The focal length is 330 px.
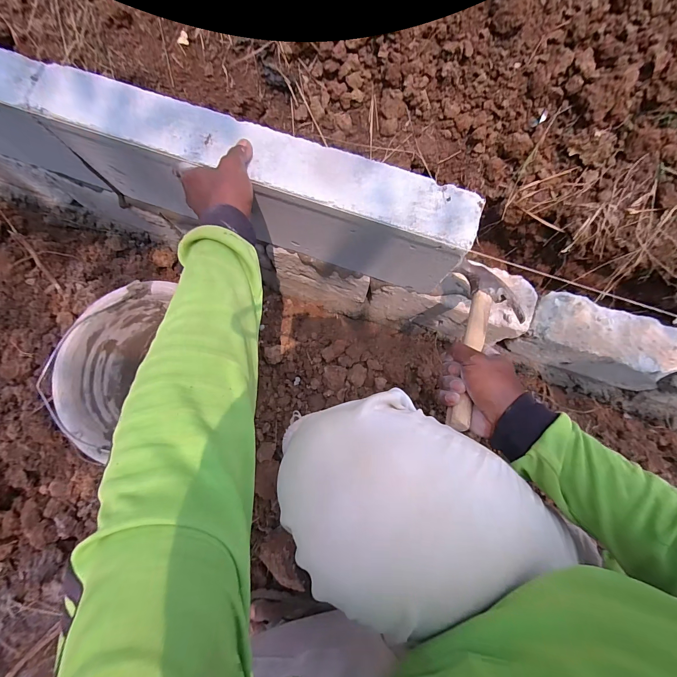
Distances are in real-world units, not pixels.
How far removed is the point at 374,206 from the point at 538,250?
419 mm

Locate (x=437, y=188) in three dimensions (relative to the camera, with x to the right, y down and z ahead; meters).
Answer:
(0.121, -0.184, 0.404)

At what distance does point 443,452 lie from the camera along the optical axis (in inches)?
9.63

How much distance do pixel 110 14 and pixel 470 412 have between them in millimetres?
904

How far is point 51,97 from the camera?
17.24 inches

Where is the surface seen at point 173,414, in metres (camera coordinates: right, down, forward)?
(-0.115, 0.053, 0.230)

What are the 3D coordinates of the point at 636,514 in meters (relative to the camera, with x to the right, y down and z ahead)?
(0.255, 0.151, 0.281)

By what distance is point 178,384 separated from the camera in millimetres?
242

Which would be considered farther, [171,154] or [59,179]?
[59,179]

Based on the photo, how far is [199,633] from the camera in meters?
0.163

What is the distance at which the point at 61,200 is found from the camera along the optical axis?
776 mm

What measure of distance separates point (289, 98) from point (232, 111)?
116 mm

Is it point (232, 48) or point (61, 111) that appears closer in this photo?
point (61, 111)

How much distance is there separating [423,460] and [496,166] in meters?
0.528

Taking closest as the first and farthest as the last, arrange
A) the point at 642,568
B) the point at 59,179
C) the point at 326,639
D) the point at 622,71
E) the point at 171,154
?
the point at 642,568, the point at 326,639, the point at 171,154, the point at 622,71, the point at 59,179

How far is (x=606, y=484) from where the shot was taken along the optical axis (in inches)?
11.60

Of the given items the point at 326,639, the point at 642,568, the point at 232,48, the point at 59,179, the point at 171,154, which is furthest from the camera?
the point at 59,179

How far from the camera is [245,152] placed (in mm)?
399

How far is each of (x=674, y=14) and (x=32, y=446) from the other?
51.73 inches

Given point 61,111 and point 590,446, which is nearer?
point 590,446

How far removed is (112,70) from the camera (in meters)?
0.617

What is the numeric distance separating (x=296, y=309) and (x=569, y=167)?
1.817ft

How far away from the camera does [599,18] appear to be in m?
0.484
